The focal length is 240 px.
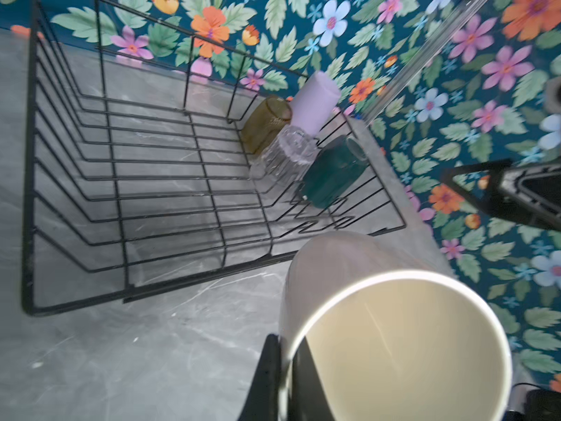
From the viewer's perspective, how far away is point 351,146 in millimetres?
367

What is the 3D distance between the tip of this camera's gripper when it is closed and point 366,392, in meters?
0.06

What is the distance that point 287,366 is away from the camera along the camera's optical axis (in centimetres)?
7.4

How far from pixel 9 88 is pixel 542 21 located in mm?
980

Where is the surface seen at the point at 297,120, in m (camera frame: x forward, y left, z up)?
(0.427, -0.032, 0.152)

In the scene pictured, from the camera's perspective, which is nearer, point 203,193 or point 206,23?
point 203,193

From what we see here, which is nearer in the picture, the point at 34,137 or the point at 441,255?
the point at 34,137

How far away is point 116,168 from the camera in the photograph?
31.8 cm

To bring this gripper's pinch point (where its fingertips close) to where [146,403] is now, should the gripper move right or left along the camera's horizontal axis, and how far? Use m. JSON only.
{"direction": "left", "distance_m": 0.129}

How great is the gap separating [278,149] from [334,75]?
17.62 inches

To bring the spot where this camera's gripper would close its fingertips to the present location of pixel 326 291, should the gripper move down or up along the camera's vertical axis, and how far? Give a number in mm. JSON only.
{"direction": "up", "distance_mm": 26}

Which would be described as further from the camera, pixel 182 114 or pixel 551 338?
pixel 551 338

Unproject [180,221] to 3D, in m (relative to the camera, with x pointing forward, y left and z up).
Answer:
(0.325, 0.135, -0.014)

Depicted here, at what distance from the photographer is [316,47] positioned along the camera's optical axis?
56.6 cm

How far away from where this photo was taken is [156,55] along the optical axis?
1.491ft

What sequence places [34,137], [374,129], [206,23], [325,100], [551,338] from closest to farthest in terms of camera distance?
[34,137], [325,100], [206,23], [551,338], [374,129]

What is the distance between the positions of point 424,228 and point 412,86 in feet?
1.41

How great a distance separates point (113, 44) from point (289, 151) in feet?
1.19

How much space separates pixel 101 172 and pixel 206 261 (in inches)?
6.59

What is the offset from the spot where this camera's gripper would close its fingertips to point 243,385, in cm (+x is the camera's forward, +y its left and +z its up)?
(17.6, 4.4, -13.6)

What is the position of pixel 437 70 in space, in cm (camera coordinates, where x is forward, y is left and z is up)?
(68.2, -46.5, 38.7)

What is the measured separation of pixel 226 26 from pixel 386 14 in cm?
38.8

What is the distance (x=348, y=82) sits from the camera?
70.0cm

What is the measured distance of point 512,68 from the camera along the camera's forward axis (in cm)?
55.5

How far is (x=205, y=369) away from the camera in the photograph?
0.851 ft

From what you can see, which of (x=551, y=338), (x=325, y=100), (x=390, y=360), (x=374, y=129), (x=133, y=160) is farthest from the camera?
(x=374, y=129)

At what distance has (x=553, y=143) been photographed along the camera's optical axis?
0.51 meters
